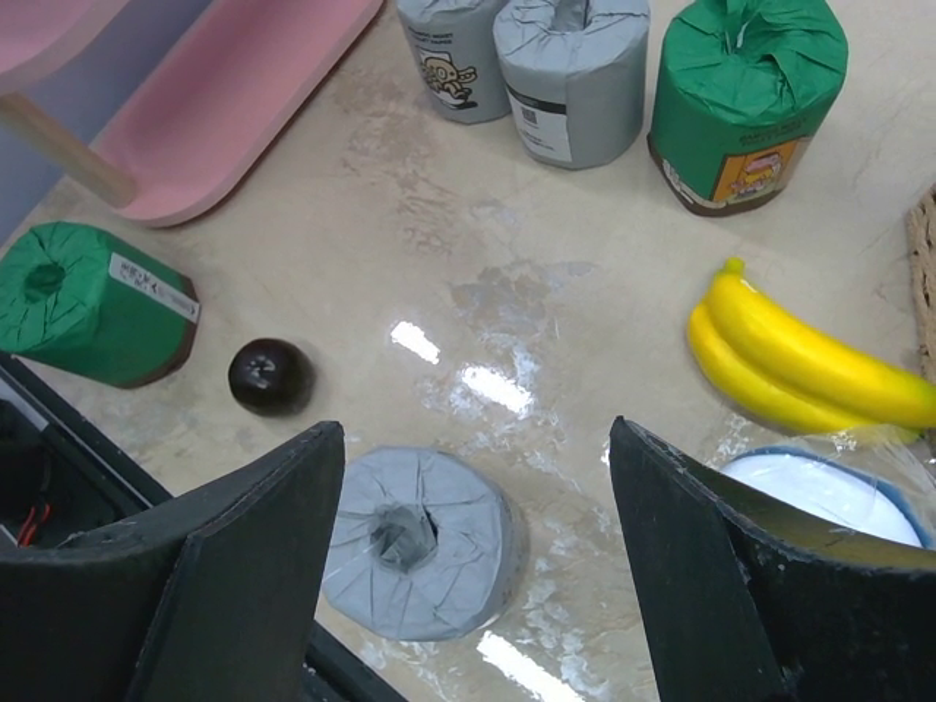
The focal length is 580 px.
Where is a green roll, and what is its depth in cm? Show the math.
Pixel: (95, 310)
Opposite edges: (74, 371), (116, 239)
Size in the image = sqrt((116 - 74)^2 + (371 - 239)^2) = 139 px
True size ≈ 10.9 cm
Distance = focal length * true size / size in the image = 580 * 10.9 / 139 = 45.5 cm
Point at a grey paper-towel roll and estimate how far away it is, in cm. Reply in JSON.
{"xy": [574, 54], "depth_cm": 39.0}
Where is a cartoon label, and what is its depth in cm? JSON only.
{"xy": [541, 120], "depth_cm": 43.9}
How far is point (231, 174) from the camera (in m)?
0.54
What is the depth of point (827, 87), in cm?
34.2
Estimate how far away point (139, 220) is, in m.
0.54
